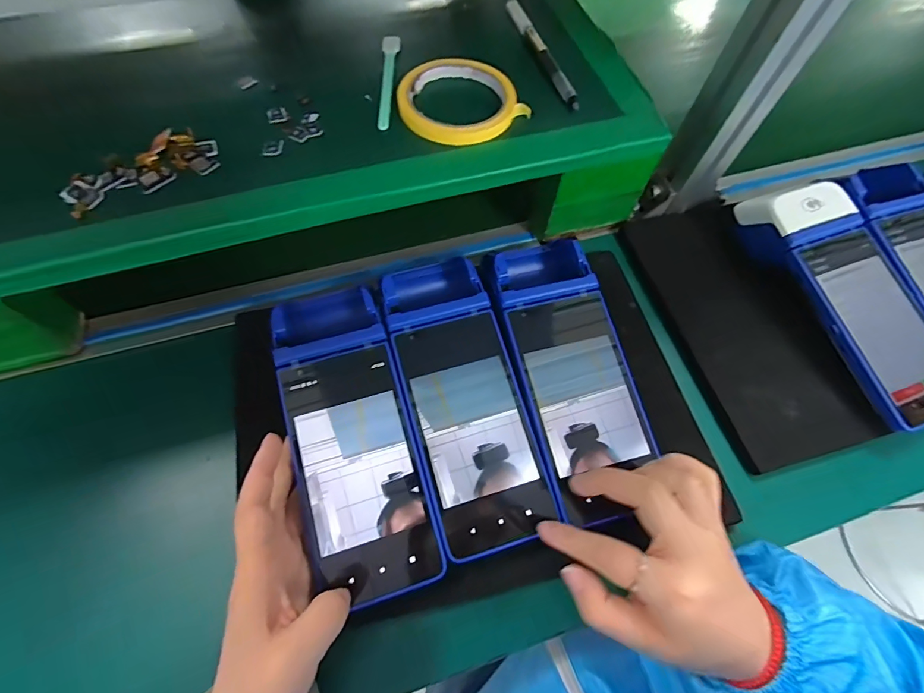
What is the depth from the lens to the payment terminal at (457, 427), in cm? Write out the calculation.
Opposite edges: (428, 265), (508, 548)
Real size across the view: about 21.7 cm
Size in pixels = sqrt((508 - 428)^2 + (548 - 265)^2) = 294 px
Focal length: about 420 px
Distance = focal length * real size / size in pixels = 420 * 21.7 / 294 = 31.0 cm
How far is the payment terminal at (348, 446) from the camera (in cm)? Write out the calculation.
Opposite edges: (309, 298), (387, 600)
Real size across the view: about 22.1 cm
Size in pixels = sqrt((387 - 309)^2 + (600 - 298)^2) = 312 px
Distance = focal length * real size / size in pixels = 420 * 22.1 / 312 = 29.8 cm
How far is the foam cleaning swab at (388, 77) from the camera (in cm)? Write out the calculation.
Opposite edges: (391, 35), (386, 130)
Real size across the view: about 7.8 cm
Size in pixels = sqrt((391 - 386)^2 + (130 - 35)^2) = 95 px
Distance = focal length * real size / size in pixels = 420 * 7.8 / 95 = 34.5 cm
